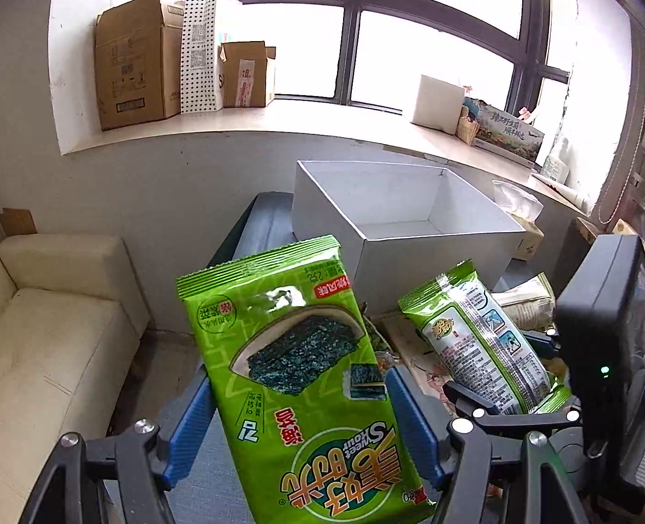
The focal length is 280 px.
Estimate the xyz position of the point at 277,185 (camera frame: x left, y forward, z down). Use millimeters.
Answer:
(90, 559, -157)

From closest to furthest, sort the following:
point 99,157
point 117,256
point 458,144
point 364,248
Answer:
1. point 364,248
2. point 99,157
3. point 117,256
4. point 458,144

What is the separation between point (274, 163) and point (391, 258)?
361 mm

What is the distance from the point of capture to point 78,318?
0.535 m

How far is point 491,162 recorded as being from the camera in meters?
0.621

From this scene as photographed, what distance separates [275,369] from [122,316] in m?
0.757

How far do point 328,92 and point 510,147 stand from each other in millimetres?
672

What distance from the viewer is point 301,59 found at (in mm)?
846

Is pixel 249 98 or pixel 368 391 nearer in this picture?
pixel 368 391

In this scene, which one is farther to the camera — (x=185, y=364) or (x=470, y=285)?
(x=185, y=364)

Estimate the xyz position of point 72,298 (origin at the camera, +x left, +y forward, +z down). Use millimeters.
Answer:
(719, 579, 80)

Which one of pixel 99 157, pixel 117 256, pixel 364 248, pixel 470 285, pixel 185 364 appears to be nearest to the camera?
pixel 470 285

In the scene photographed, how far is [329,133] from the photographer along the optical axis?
0.514 meters

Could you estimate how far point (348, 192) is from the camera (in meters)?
0.442

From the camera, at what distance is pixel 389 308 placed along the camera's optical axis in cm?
32.3

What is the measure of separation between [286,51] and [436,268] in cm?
96.9

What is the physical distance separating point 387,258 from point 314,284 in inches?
6.52

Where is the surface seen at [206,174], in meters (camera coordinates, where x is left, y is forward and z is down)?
(0.235, 0.534, -0.187)

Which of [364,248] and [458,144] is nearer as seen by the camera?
[364,248]

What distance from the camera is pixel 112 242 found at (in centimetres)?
58.1

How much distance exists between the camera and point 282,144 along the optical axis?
0.505 m

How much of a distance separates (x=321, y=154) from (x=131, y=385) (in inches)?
35.34

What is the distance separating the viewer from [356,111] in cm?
82.9
